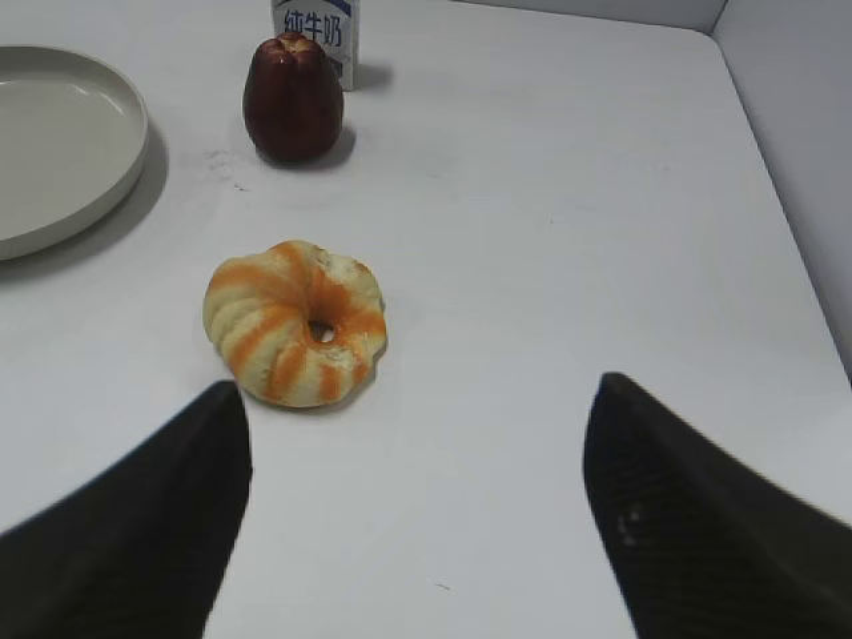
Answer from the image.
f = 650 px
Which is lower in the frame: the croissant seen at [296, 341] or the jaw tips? the jaw tips
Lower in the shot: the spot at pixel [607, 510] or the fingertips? the spot at pixel [607, 510]
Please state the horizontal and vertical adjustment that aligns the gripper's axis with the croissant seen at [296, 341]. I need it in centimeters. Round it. 6 centimeters left, 9 centimeters down
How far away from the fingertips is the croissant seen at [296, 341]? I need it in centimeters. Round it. 24 centimeters
